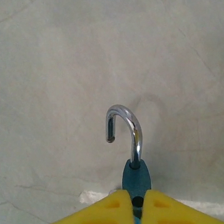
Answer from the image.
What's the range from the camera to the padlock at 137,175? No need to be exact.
The camera is 11 cm from the padlock at 137,175.
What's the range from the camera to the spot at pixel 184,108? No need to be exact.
The camera is 10 cm from the spot at pixel 184,108.
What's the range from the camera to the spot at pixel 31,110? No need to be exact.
The camera is 14 cm from the spot at pixel 31,110.
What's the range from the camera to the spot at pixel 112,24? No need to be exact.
The camera is 11 cm from the spot at pixel 112,24.
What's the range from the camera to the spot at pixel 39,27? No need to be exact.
The camera is 13 cm from the spot at pixel 39,27.
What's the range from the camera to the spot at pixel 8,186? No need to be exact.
The camera is 17 cm from the spot at pixel 8,186.
